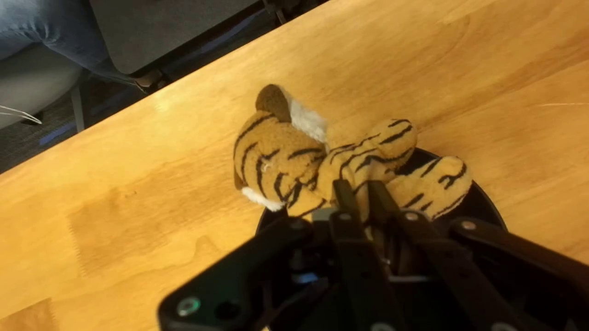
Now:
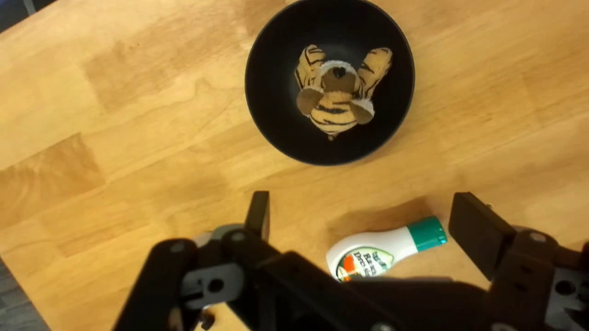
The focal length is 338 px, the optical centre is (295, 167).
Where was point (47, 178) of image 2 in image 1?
out of view
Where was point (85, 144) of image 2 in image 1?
[53, 314]
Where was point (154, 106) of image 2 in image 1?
[142, 269]
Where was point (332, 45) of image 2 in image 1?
hidden
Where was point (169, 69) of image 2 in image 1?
[166, 223]
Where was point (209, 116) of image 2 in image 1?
hidden
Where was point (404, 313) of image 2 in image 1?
on the gripper
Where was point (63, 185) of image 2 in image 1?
out of view
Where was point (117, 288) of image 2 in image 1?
out of view
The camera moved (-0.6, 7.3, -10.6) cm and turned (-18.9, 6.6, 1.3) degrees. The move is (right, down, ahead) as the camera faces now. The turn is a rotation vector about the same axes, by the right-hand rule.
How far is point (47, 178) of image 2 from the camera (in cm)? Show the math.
Match in image 1: out of view, so can't triangulate
Depth by eye: about 47.7 cm
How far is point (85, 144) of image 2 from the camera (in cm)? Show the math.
Match in image 1: (53, 314)
Lens distortion: small
Corrected for the turn = (53, 314) rotated by (18.9, -6.6, -1.3) degrees = (16, 207)
Parallax in x = 16 - 85 = -69 px
Pixels from centre = 16 - 295 = -279 px
Depth = (focal length * move right - pixels from centre * move ahead) / parallax = (338 * (-0.6) - (-279) * (-10.6)) / (-69) = (-202.8 - 2957.4) / (-69) = -3160.2 / (-69) = 45.8 cm
